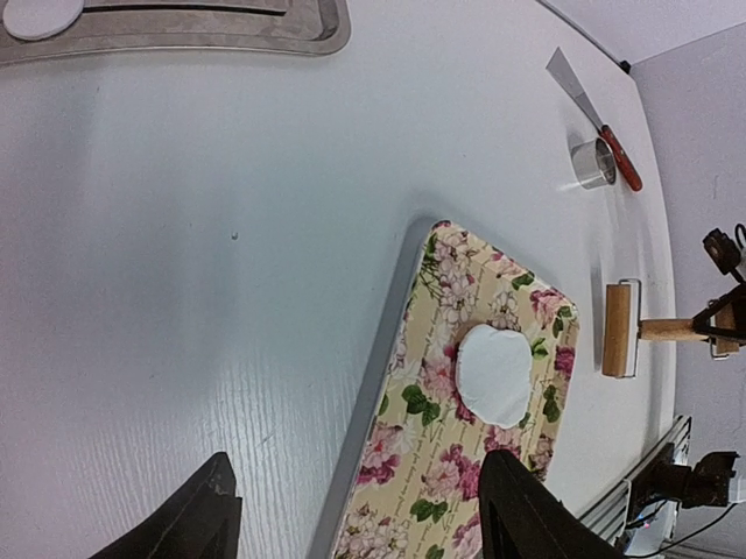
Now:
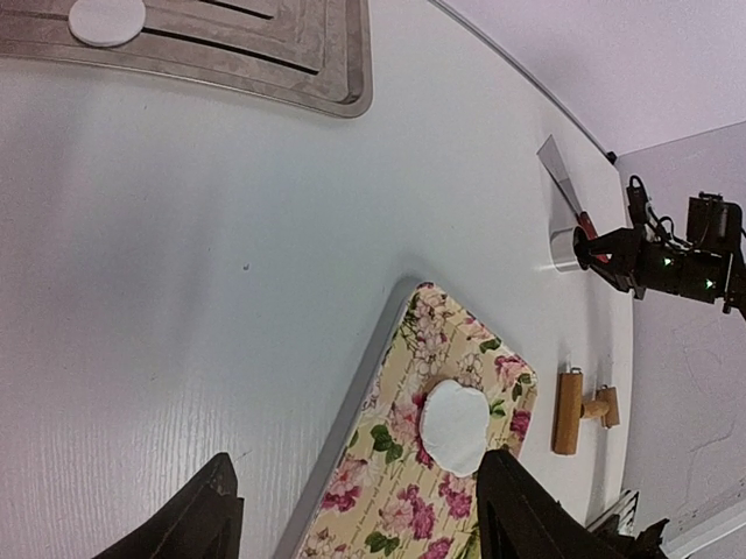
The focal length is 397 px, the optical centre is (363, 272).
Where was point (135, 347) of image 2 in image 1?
[128, 346]
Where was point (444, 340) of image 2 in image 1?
[472, 282]
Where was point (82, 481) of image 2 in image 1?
[100, 494]
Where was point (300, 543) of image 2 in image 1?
[339, 524]
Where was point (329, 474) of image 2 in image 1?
[361, 447]
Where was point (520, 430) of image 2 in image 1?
[565, 368]
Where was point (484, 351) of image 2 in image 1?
[517, 287]
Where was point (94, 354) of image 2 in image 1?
[88, 361]
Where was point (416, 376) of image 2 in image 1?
[445, 326]
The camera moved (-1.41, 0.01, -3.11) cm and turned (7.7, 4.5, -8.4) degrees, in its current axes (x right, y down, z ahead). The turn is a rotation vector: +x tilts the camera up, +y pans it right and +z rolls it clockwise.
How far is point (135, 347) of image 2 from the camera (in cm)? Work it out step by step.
Match in image 1: (128, 346)
Lens distortion: too large to triangulate
Depth ≈ 19.5 cm
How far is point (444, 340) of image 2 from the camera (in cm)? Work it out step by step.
Match in image 1: (472, 282)
Lens distortion: small
With the camera's turn undone = (472, 282) rotated by (-7.7, -4.5, 8.4) degrees = (434, 349)
Shift in x = 434 − 444 = -10 px
Pixels from centre = 434 − 363 = 71 px
Depth = (focal length × move right − pixels from centre × move ahead) / shift = (397 × (-1.41) − 71 × (-3.11)) / (-10) = (-559.77 − (-220.81)) / (-10) = -338.96 / (-10) = 33.9 cm
